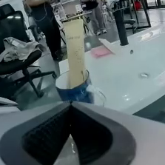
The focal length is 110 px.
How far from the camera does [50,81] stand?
143.7cm

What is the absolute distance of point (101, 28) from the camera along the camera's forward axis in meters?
2.648

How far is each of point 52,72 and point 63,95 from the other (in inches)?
49.68

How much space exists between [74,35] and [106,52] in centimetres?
31.0

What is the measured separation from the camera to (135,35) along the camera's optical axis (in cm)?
57.4

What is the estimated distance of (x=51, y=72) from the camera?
1422 millimetres

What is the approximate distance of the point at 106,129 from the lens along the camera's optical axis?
0.078 metres

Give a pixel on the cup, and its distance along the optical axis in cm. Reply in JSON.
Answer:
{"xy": [75, 95], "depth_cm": 21.3}

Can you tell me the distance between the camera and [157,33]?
20.05 inches

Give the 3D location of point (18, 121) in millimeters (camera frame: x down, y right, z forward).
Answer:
(31, -47, 79)

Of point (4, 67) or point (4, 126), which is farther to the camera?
point (4, 67)

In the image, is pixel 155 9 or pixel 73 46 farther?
pixel 155 9

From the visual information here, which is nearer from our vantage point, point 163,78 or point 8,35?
point 163,78

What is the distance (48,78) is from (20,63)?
548mm

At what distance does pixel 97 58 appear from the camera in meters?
0.502

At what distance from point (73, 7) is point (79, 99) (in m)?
5.902

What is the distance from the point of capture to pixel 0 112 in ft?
0.475

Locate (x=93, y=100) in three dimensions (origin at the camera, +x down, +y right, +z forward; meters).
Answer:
(0.039, 0.024, 0.249)
